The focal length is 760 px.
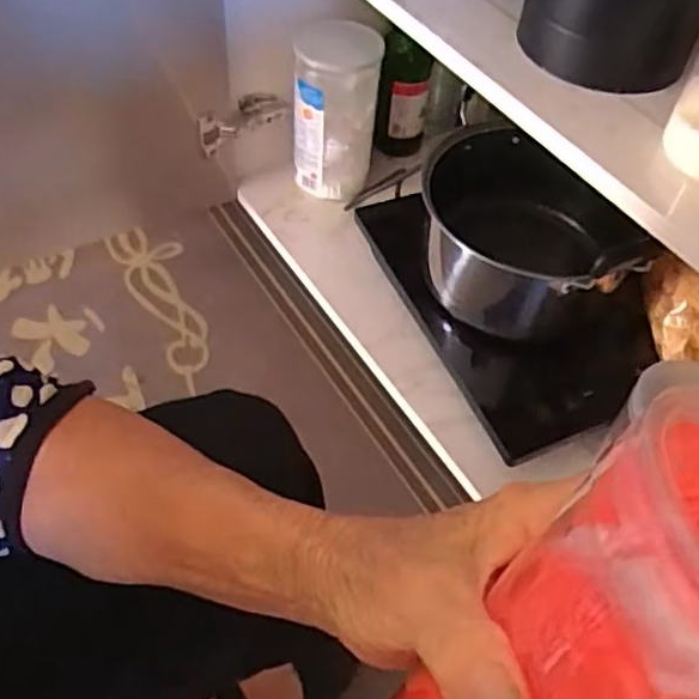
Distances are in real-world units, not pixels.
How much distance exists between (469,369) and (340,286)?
0.630ft

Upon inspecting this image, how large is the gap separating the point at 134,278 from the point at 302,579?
2.518ft

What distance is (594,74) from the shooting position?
0.533 m

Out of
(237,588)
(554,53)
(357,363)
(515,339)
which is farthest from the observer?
(357,363)

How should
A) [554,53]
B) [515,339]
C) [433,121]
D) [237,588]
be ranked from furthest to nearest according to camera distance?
[433,121]
[515,339]
[554,53]
[237,588]

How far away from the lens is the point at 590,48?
521 mm

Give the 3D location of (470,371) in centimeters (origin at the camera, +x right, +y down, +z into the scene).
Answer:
(13.0, 2.0, 80.2)

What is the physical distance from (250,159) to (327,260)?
18.8cm

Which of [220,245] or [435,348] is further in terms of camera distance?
[220,245]

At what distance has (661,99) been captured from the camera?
0.546 meters

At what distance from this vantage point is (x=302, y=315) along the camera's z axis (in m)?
0.931

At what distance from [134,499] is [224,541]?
4.5 cm

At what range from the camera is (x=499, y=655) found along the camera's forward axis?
189 mm

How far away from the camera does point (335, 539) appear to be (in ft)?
0.881

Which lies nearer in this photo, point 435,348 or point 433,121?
point 435,348

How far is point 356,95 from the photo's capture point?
32.65 inches

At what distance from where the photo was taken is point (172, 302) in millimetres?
971

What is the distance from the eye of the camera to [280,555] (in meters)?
0.277

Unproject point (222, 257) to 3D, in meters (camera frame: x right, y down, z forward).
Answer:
(-0.166, -0.124, 1.000)

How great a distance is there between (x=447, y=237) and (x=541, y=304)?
0.401 feet

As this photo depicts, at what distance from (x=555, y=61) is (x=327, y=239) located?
43.4 cm

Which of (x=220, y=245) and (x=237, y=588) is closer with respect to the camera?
(x=237, y=588)

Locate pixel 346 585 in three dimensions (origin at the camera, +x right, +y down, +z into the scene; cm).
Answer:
(0.0, 7.4, 25.4)
